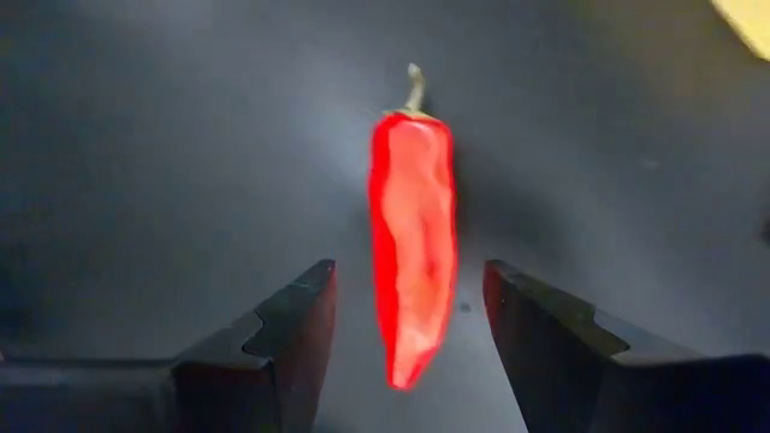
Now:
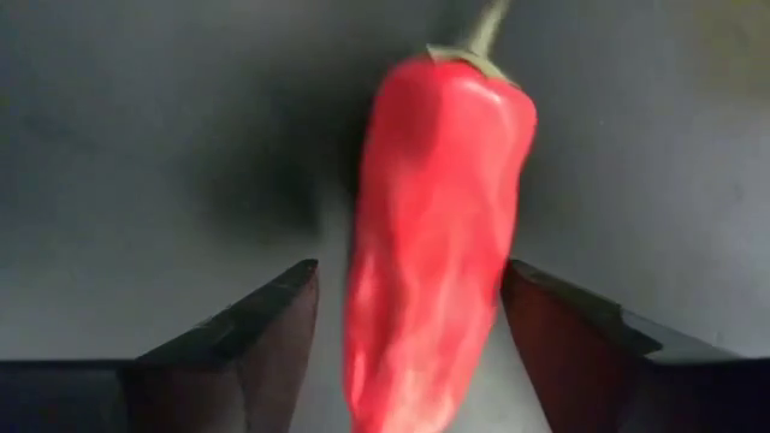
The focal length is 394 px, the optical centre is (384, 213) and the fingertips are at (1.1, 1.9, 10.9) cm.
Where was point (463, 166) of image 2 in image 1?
[409, 166]
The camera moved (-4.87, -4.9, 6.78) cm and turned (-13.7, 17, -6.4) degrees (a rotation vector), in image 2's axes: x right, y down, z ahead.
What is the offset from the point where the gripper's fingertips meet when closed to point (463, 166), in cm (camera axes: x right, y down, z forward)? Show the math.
Same point in image 1: (409, 166)
Lens distortion: small
With the camera's turn undone = (409, 166) rotated by (13.7, -17, 6.4) degrees = (299, 59)
Parallax in x = 299 - 463 = -164 px
Pixels from centre = 299 - 384 = -85 px
Depth = (focal length * move right - pixels from centre * move ahead) / parallax = (394 * (-4.87) - (-85) * 6.78) / (-164) = (-1918.78 - (-576.3)) / (-164) = -1342.48 / (-164) = 8.2 cm
Right of the camera = (x - centre x) * depth / focal length = (463 - 384) * 8.2 / 394 = 1.6 cm
Down from the camera = (y - centre y) * depth / focal length = (166 - 213) * 8.2 / 394 = -1.0 cm
From the fingertips = (right, down, depth) - fingertips = (1.6, -1.0, 8.2) - (1.1, 1.9, 10.9) = (0.5, -2.9, -2.7) cm
Is that point where the fingertips would close? no
